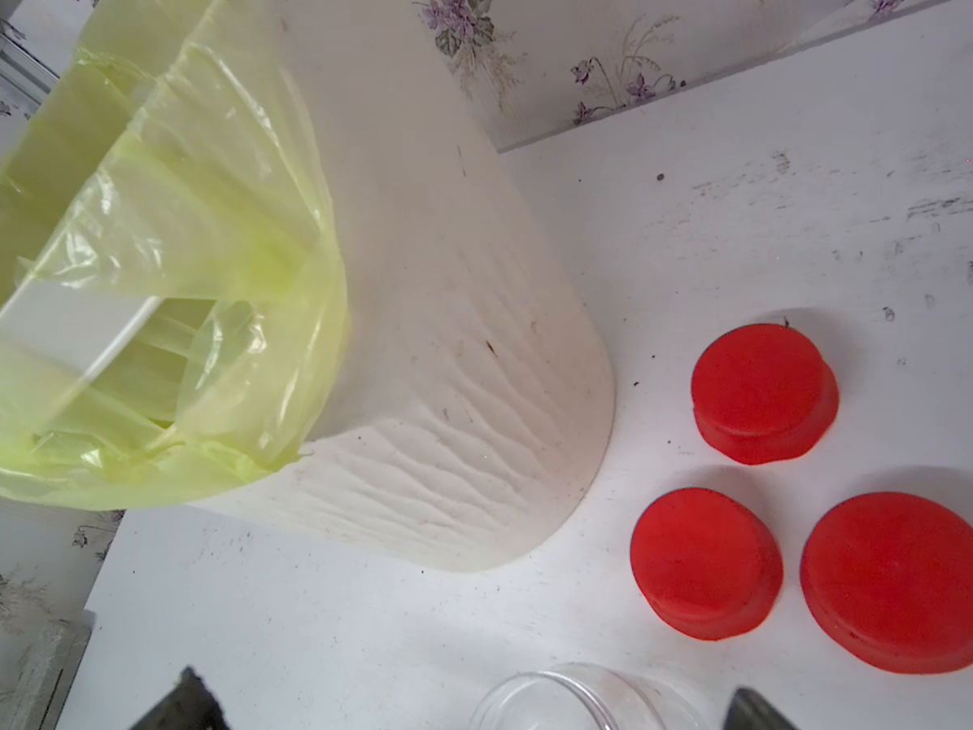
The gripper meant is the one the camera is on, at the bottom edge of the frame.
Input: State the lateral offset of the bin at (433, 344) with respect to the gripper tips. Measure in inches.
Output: Roughly 0.5 inches to the left.
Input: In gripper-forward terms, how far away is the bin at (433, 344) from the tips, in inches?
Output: Estimated 5.6 inches.
